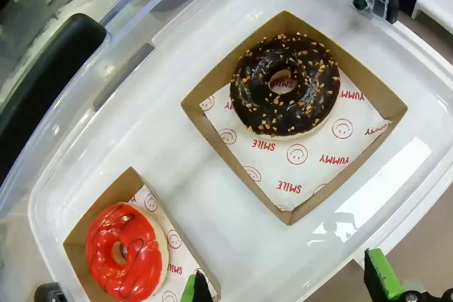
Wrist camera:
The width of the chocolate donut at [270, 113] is 88 millimeters.
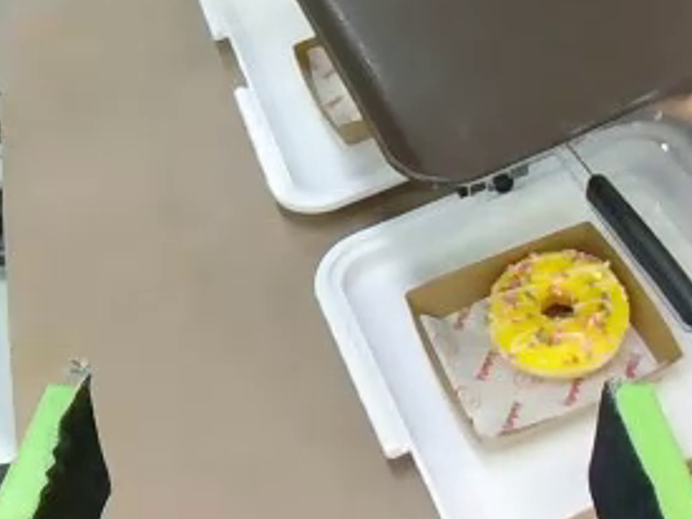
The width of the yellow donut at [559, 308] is 91 millimeters.
